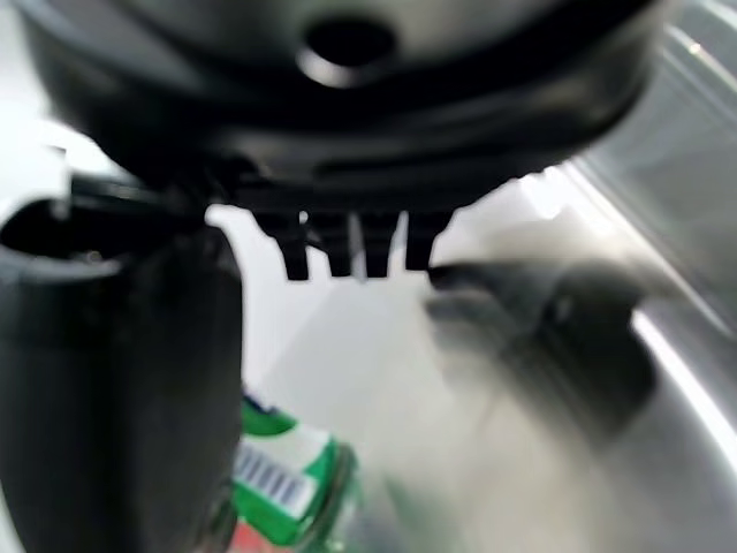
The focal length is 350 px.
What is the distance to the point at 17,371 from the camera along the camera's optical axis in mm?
49

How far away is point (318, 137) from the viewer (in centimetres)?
5.4

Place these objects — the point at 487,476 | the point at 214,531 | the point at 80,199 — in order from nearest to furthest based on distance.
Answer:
the point at 80,199 → the point at 214,531 → the point at 487,476

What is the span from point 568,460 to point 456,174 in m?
0.108

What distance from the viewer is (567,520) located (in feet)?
0.358

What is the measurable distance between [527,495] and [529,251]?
0.090m

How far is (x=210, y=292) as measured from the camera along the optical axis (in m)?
0.064

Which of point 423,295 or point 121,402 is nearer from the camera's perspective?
point 121,402

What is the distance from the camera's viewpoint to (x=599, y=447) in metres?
0.113

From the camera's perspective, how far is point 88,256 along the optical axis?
0.191 ft

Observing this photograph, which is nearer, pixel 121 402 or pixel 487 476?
pixel 121 402

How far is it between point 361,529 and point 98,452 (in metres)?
0.102

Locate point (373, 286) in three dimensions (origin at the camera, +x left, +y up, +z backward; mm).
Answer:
(-4, 1, -158)

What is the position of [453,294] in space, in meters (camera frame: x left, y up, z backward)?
(-0.038, -0.002, -0.146)

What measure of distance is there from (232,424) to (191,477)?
1.2 centimetres

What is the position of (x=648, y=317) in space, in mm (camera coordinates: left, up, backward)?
(-101, -10, -121)

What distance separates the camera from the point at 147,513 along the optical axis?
65 millimetres

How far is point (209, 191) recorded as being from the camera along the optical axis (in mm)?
64

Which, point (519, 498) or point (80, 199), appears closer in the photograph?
point (80, 199)

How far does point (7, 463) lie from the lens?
53 mm

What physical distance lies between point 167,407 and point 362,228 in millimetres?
60

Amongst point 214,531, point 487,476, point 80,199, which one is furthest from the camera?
point 487,476

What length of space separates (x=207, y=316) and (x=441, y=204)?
51mm
